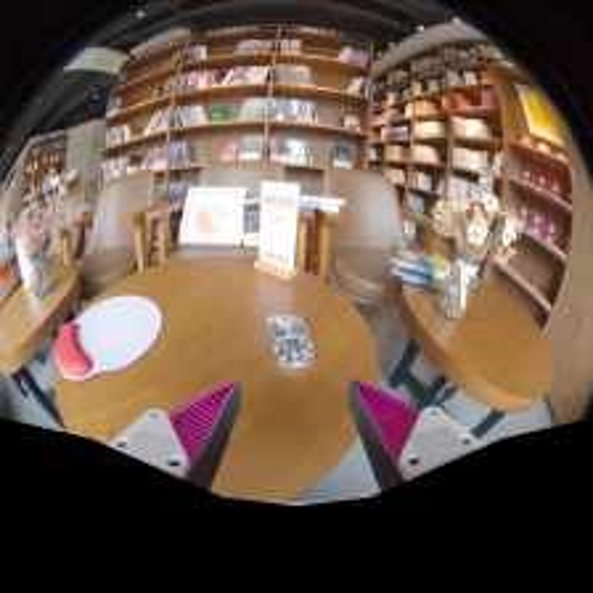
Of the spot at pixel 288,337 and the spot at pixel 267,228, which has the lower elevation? The spot at pixel 288,337
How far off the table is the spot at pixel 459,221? 22.0 cm
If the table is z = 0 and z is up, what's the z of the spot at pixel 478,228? 22.5 cm
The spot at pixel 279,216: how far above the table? 14.1 cm
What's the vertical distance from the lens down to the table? 24.9 cm
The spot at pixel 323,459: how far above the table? 0.0 cm
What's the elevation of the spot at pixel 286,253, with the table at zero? 5.8 cm
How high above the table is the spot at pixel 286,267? 2.3 cm
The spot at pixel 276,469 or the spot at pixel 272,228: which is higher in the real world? The spot at pixel 272,228
